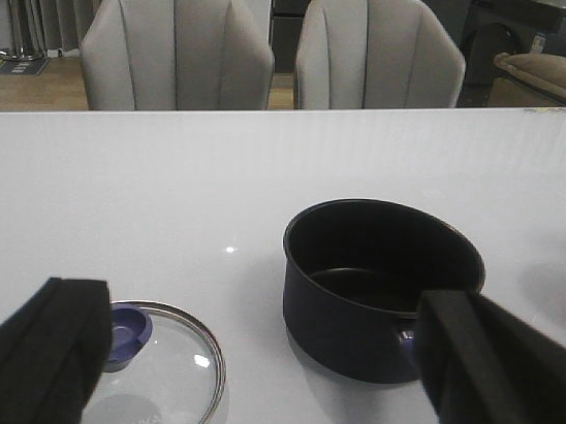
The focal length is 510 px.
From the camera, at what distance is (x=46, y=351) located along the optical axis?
81 millimetres

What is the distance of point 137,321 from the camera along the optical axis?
397 mm

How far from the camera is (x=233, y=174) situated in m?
0.726

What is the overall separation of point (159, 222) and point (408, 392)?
0.339 metres

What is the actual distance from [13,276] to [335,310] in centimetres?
32.9

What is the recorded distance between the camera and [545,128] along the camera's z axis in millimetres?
990

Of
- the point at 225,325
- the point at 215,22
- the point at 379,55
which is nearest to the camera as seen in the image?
the point at 225,325

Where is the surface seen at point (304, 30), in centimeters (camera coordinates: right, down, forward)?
(5.5, -47.4, 131.5)

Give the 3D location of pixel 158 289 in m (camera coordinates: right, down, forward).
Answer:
(-0.124, 0.077, 0.502)

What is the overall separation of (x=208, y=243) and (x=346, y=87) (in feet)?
3.142

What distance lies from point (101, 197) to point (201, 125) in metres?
0.277

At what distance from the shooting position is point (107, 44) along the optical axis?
3.963ft

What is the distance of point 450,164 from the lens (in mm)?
816

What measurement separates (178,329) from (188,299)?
40 mm

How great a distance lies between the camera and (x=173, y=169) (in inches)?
28.47

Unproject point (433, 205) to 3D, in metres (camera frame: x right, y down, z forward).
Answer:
(0.204, -0.009, 0.697)

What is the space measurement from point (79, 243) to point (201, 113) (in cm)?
42.8

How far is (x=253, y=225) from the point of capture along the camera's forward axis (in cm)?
61.6

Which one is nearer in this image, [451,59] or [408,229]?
[408,229]

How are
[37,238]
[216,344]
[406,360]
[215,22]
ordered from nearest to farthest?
[406,360]
[216,344]
[37,238]
[215,22]

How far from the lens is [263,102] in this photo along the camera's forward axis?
4.303 ft

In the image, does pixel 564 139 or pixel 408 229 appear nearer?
pixel 408 229

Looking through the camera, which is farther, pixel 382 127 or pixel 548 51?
pixel 548 51
